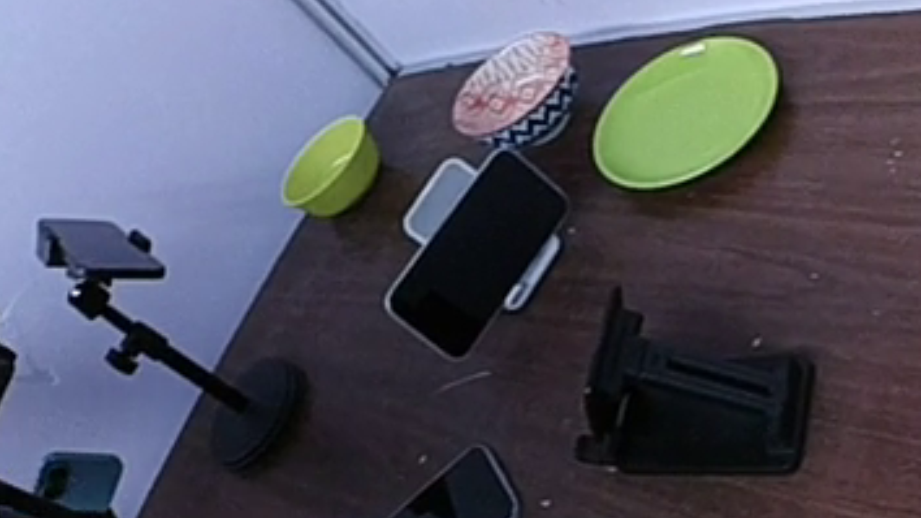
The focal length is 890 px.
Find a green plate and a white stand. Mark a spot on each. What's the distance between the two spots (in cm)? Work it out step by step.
Green plate: pixel (685, 108), depth ≈ 64.8 cm
White stand: pixel (425, 204), depth ≈ 60.8 cm
Difference in the image plane ≈ 20.6 cm
Depth difference = 64.8 - 60.8 = 4.0 cm
Distance = √(difference in the image plane² + depth difference²) = √(20.6² + 4.0²) = 21.0 cm
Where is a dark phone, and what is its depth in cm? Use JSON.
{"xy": [482, 248], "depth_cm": 61.7}
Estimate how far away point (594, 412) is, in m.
0.451
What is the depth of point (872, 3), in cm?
61.2
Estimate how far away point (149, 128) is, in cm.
83.2
